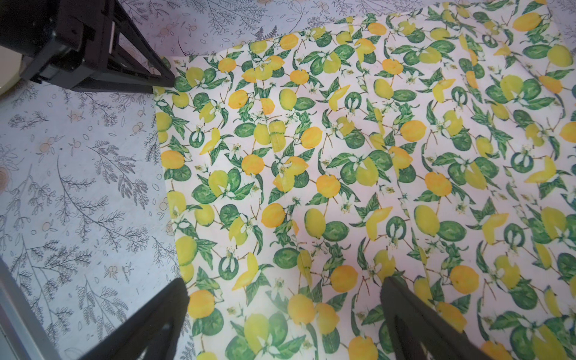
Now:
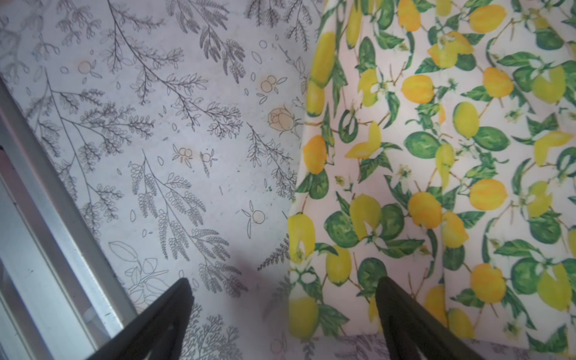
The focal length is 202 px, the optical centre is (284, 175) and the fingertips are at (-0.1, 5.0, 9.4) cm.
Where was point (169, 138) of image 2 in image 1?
[101, 261]
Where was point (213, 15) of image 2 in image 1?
[125, 165]
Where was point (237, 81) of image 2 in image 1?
[143, 208]
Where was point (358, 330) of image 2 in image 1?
out of view
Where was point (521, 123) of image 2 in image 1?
[352, 211]
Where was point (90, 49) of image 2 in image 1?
[49, 213]
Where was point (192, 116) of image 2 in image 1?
[116, 241]
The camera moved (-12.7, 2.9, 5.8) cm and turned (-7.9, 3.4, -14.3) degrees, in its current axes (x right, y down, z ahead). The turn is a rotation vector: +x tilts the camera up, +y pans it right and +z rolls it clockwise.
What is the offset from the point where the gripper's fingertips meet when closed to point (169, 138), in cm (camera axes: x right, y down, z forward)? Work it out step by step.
Match in image 1: (101, 261)
Lens distortion: small
With the camera's turn undone = (101, 261) rotated by (7.9, -3.4, 14.3) degrees = (72, 185)
Shift in x = 72 - 169 = -97 px
Pixels from centre = 72 - 284 = -212 px
Depth = (focal length * move right - pixels from centre * move ahead) / shift = (202 * (-12.7) - (-212) * 5.8) / (-97) = (-2565.4 - (-1229.6)) / (-97) = -1335.8 / (-97) = 13.8 cm
Right of the camera = (x - centre x) * depth / focal length = (169 - 284) * 13.8 / 202 = -7.9 cm
Down from the camera = (y - centre y) * depth / focal length = (138 - 175) * 13.8 / 202 = -2.5 cm
From the fingertips = (right, down, depth) - fingertips = (-7.9, -2.5, 13.8) - (-0.1, 5.0, 9.4) = (-7.8, -7.5, 4.4) cm
Between the fingers? no
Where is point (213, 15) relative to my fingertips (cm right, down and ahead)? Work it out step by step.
Match in image 1: (125, 165)
Lens distortion: small
With the camera's turn undone = (125, 165) rotated by (7.9, -3.4, 14.3) degrees = (111, 92)
Shift in x = 111 - 213 = -102 px
Pixels from centre = 111 - 284 = -173 px
Depth = (focal length * move right - pixels from centre * move ahead) / shift = (202 * (-12.7) - (-173) * 5.8) / (-102) = (-2565.4 - (-1003.4)) / (-102) = -1562 / (-102) = 15.3 cm
Right of the camera ≈ -5.4 cm
Down from the camera ≈ -11.3 cm
From the fingertips = (right, down, depth) - fingertips = (-5.4, -11.3, 15.3) - (-0.1, 5.0, 9.4) = (-5.3, -16.3, 5.9) cm
Between the fingers? no
